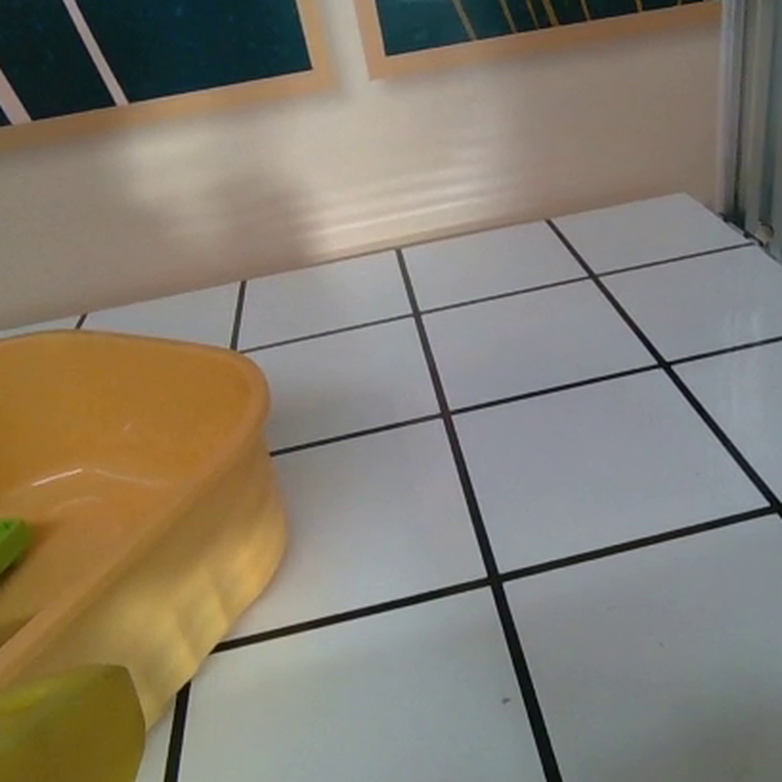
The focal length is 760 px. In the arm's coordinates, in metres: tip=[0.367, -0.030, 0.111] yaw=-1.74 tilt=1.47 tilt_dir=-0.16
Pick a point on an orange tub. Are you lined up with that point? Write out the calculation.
Orange tub: pixel (165, 452)
Where the gripper would land if lowered vertically: below the picture
Offset right in the picture ≈ -0.140 m
Offset up in the picture ≈ 0.183 m
Picture right, in the arm's axes = (cos(yaw), sin(yaw)) = (cos(-1.74), sin(-1.74)) = (-0.168, -0.986)
Picture up, in the arm's axes = (-sin(yaw), cos(yaw)) = (0.986, -0.168)
Move = offset right × picture right + offset up × picture up = -0.140 × (-0.168, -0.986) + 0.183 × (0.986, -0.168) = (0.204, 0.107) m
New position = tip + move = (0.367, -0.030) + (0.204, 0.107) = (0.571, 0.077) m
Distance to move = √(0.204² + 0.107²) = 0.230 m
Lined up (within 0.02 m)? 0.230 ≥ 0.02, so no
